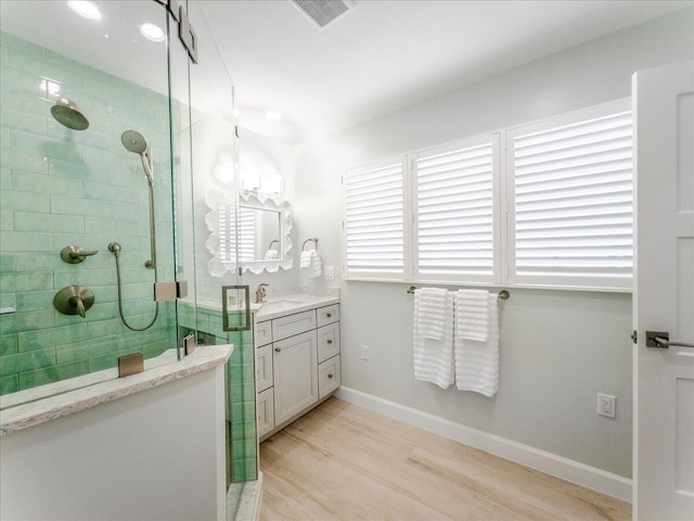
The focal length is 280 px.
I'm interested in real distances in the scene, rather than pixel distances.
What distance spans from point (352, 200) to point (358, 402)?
1.78m

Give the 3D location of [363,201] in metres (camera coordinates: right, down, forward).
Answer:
(0.15, -0.51, 2.39)

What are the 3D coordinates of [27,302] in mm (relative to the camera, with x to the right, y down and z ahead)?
(-1296, 169, 1120)

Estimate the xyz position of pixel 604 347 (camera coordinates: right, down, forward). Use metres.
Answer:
(1.40, 0.48, 1.50)

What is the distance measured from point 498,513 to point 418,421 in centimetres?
76

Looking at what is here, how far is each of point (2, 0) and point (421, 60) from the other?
191 cm

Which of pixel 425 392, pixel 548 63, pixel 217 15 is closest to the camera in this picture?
pixel 217 15

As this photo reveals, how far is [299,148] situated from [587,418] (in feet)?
9.87

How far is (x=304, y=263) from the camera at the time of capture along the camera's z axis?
259 cm

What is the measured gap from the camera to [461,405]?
76.9 inches

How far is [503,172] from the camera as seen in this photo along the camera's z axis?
5.74 feet

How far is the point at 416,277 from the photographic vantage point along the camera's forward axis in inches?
83.0

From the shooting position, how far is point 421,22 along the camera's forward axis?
140 centimetres

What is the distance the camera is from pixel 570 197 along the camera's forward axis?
1.55m

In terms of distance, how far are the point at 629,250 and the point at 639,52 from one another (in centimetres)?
101

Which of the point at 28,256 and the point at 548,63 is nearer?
the point at 28,256

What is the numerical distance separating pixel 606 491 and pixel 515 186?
5.77 feet

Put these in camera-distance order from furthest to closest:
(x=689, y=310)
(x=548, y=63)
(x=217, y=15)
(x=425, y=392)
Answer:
(x=425, y=392)
(x=548, y=63)
(x=217, y=15)
(x=689, y=310)

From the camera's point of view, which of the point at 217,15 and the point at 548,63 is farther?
the point at 548,63

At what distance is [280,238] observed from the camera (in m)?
2.71

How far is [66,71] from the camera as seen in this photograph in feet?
4.22

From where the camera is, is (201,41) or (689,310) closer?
(689,310)

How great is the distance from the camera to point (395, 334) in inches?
88.8
